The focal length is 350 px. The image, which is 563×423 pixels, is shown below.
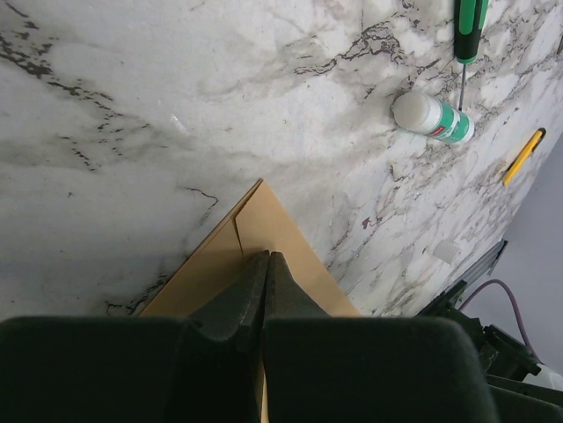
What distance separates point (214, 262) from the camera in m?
0.132

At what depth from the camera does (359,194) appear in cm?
18.8

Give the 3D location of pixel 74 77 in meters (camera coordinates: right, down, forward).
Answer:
(-0.046, -0.030, 0.074)

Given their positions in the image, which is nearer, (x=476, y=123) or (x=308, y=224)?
(x=308, y=224)

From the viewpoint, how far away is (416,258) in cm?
32.8

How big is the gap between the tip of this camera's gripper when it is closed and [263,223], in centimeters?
1.8

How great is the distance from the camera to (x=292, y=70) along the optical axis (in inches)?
4.51

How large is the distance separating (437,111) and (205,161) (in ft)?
0.385

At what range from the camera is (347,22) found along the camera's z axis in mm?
121

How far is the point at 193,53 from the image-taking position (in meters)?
0.089

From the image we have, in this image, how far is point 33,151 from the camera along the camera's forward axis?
75 millimetres

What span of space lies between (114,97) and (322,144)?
0.085 metres

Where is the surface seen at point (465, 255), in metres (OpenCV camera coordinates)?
(0.268, 0.058, 0.506)

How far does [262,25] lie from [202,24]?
0.065 ft

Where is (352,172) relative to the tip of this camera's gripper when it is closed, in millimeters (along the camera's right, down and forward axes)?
(40, -40, 23)

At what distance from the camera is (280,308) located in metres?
0.084

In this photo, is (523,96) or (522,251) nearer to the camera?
(523,96)

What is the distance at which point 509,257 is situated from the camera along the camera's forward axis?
728 millimetres

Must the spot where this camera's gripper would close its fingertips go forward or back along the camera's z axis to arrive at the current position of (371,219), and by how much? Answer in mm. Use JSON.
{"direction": "forward", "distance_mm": 66}

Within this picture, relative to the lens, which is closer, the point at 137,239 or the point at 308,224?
the point at 137,239

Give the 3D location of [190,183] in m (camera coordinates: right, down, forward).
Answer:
(-0.030, -0.010, 0.108)

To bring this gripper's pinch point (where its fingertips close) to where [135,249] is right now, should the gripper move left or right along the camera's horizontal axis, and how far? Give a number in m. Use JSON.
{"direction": "left", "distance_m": 0.039}

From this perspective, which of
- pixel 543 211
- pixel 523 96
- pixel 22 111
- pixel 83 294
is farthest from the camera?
pixel 543 211

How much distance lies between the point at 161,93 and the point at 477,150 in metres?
0.293

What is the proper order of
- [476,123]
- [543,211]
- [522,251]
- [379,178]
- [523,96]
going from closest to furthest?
1. [379,178]
2. [476,123]
3. [523,96]
4. [543,211]
5. [522,251]

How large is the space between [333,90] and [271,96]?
32mm

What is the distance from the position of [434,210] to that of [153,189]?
257 millimetres
